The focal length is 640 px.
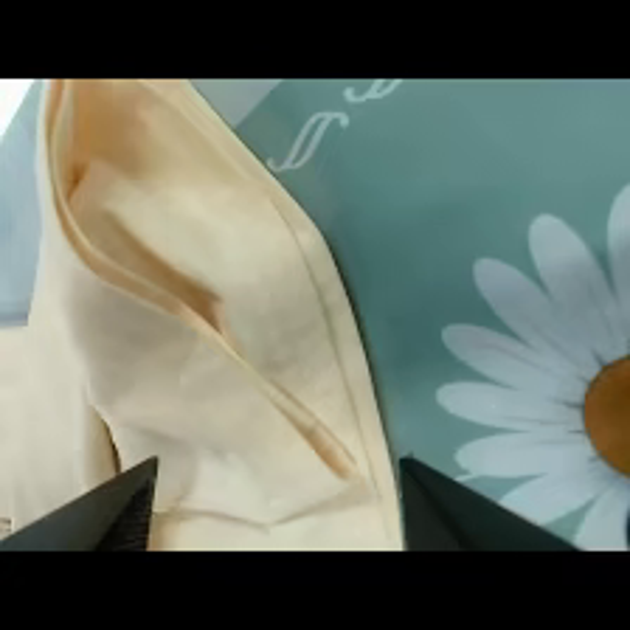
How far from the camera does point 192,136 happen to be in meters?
0.220

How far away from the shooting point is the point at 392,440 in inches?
8.92

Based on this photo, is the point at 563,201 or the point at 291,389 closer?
the point at 563,201

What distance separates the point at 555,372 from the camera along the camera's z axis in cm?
18.3

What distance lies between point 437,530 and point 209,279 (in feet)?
0.371

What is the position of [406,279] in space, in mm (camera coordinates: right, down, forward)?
(42, -22, 202)

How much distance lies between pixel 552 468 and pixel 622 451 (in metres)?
0.021

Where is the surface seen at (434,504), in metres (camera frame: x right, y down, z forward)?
(0.041, 0.040, 0.166)

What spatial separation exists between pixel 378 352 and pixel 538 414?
0.055 meters

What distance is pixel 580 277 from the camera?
17.1cm

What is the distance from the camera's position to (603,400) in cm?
17.7

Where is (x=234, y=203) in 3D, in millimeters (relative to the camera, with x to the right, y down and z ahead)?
(-13, -50, 219)

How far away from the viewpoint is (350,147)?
0.197 m

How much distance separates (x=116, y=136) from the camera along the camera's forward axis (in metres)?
0.229

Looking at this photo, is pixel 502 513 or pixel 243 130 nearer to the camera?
pixel 502 513

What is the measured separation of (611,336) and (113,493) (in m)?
0.136

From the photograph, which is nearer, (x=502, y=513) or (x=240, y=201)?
(x=502, y=513)

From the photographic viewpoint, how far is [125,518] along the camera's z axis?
162 millimetres

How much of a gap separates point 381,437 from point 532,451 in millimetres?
51

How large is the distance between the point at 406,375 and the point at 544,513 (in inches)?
2.34

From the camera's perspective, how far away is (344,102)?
192 mm
